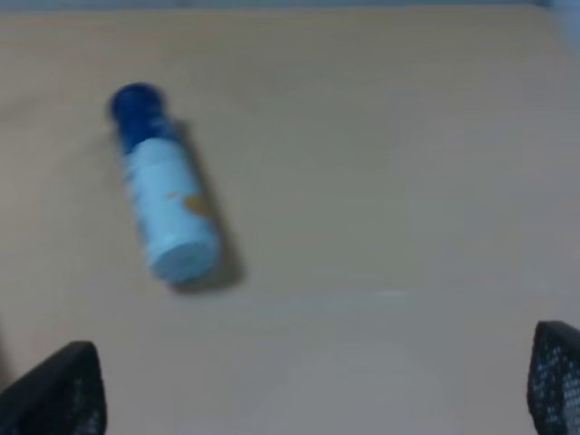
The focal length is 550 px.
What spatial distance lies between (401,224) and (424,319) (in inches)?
3.38

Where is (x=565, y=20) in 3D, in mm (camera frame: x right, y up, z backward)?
(313, 227, -639)

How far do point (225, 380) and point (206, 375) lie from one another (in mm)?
13

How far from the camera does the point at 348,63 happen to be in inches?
22.79

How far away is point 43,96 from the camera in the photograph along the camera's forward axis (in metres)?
0.54

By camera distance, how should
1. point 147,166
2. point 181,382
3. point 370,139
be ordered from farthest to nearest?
point 370,139, point 147,166, point 181,382

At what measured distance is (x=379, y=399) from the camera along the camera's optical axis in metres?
0.36

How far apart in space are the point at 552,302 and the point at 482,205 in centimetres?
9.6

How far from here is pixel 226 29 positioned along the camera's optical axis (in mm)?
613

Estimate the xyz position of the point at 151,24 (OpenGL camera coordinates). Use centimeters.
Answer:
(-15.5, 21.5, -61.7)

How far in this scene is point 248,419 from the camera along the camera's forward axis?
34.7 centimetres

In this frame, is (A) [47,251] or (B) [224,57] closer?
(A) [47,251]

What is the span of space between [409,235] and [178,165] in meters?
0.19

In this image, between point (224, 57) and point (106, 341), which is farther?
point (224, 57)

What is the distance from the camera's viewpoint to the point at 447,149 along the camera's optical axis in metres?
0.50

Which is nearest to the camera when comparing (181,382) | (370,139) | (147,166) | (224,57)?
(181,382)

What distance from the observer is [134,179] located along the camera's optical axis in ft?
1.38

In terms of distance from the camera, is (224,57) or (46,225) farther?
(224,57)

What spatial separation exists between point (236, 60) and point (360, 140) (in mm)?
169

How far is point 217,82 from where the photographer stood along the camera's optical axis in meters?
0.56

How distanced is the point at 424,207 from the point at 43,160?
0.33m

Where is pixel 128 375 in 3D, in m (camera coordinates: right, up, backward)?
(-0.107, -0.103, -0.364)

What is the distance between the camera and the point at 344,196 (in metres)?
0.47
